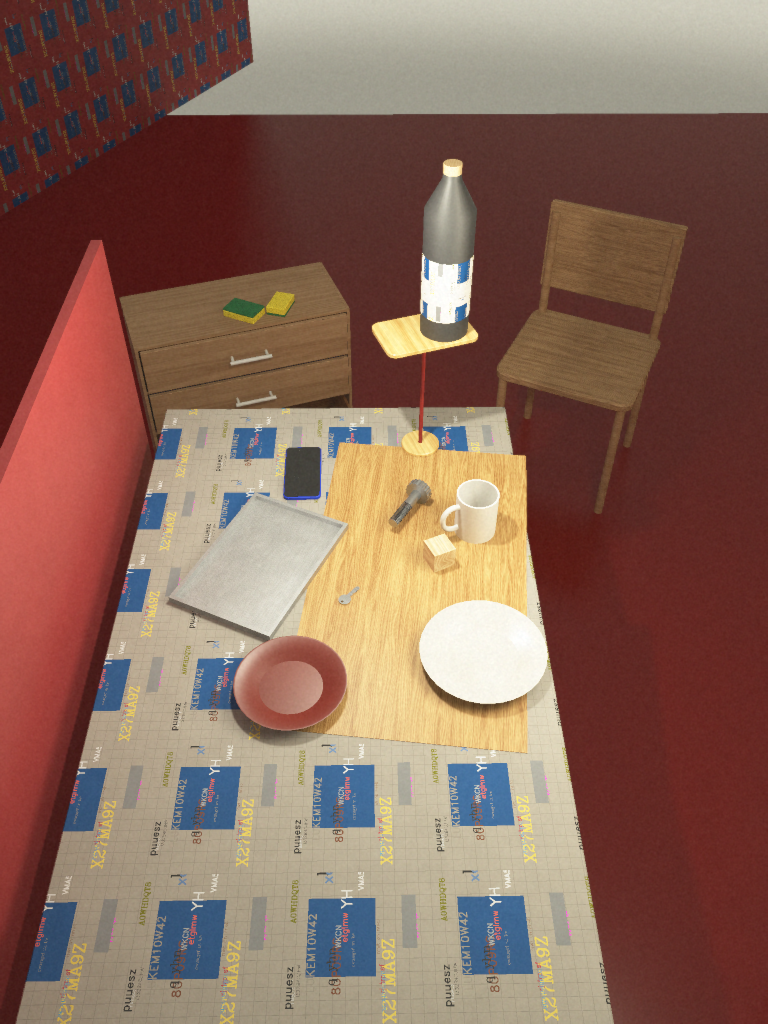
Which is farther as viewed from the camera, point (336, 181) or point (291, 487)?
point (336, 181)

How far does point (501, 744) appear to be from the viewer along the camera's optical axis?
1.381 metres

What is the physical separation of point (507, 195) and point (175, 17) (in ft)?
7.488

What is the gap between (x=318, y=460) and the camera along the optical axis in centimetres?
182.9

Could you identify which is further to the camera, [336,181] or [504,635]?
[336,181]

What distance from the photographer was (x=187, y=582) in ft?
5.248

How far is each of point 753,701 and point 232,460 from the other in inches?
64.46

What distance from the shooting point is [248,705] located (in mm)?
1411

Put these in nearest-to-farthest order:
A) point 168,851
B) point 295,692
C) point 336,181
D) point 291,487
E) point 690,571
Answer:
1. point 168,851
2. point 295,692
3. point 291,487
4. point 690,571
5. point 336,181

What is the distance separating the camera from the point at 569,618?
2763mm

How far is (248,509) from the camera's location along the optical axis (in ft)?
5.689

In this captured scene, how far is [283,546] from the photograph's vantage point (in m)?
1.667

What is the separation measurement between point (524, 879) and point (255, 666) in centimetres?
52.0

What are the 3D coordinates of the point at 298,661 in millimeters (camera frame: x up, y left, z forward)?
(-242, 138, 1483)

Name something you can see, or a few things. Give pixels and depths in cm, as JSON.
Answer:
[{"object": "plate", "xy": [290, 683], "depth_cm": 145.3}]

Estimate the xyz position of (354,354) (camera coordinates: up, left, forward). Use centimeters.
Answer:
(64.1, 12.0, 374.0)

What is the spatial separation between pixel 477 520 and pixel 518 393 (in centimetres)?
201.1

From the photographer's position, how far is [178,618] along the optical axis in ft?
5.093
